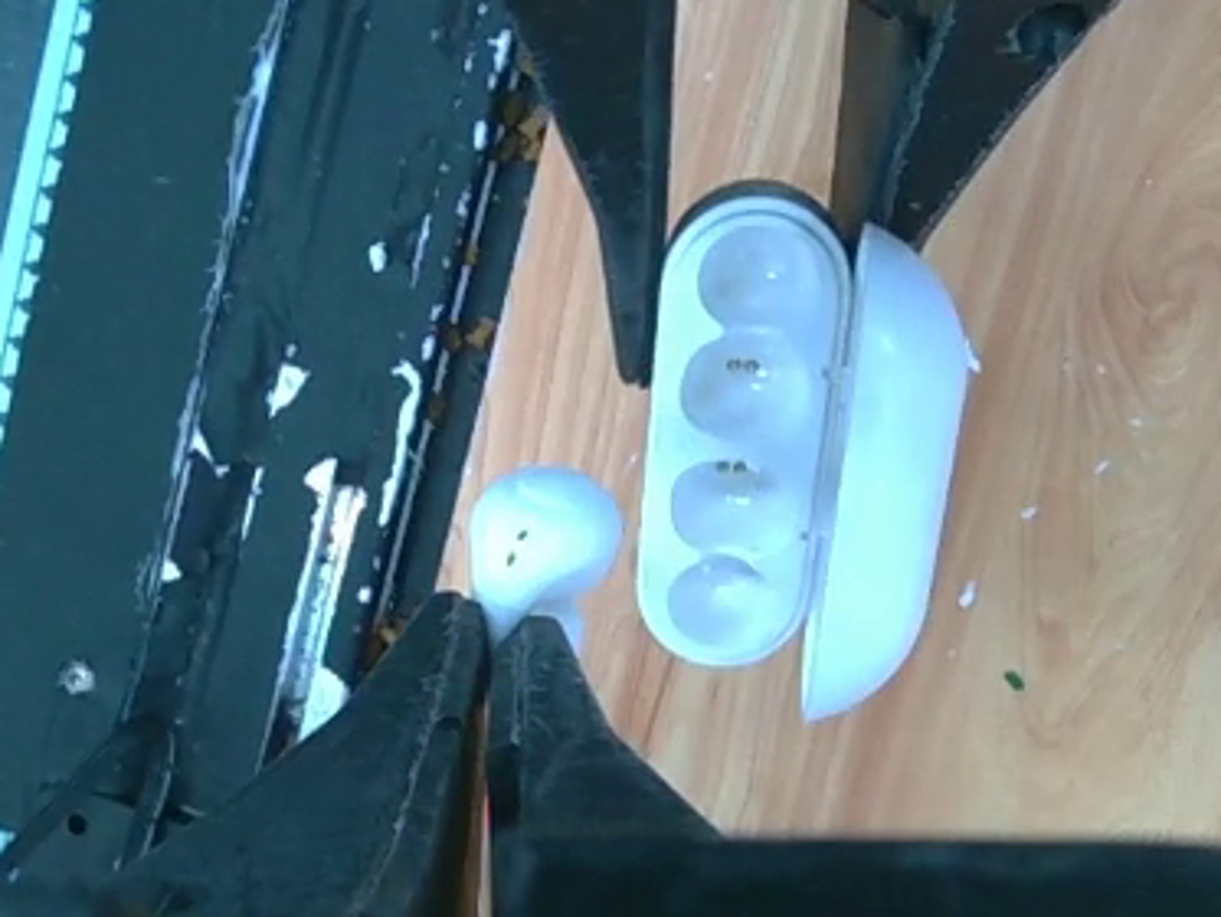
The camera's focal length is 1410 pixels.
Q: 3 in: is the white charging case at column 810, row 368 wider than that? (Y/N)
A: N
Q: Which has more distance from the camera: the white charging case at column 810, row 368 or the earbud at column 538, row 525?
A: The white charging case is the more distant one.
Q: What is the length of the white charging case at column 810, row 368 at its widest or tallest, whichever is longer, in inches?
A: It measures roughly 2.3 in.
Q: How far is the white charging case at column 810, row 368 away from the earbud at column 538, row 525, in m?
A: That's roughly 0.052 m.
